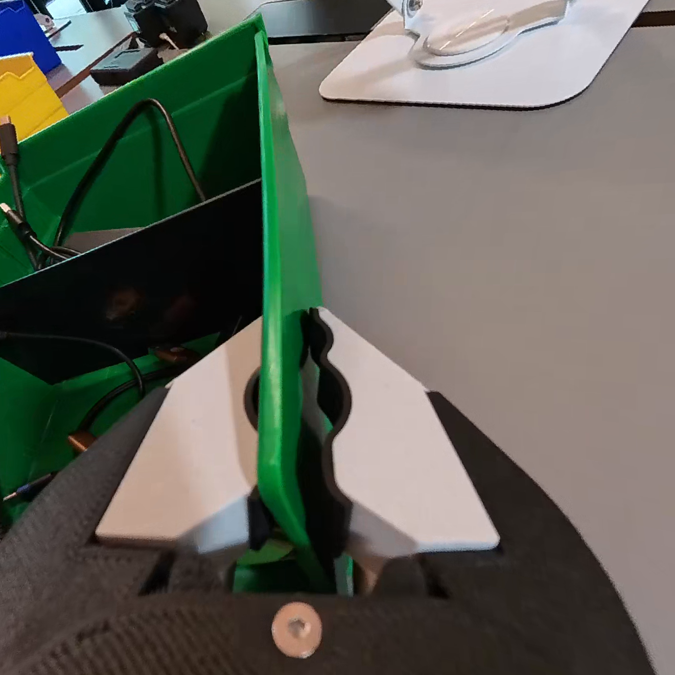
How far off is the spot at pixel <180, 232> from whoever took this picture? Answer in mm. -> Roughly 180 mm.
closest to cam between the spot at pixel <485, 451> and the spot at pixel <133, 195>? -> Pretty sure it's the spot at pixel <485, 451>.
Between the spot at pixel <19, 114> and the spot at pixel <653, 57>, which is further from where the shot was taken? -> The farther one is the spot at pixel <19, 114>.
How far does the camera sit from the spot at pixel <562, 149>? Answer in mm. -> It's roughly 267 mm from the lens.
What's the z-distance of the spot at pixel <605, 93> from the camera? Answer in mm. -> Around 285 mm.
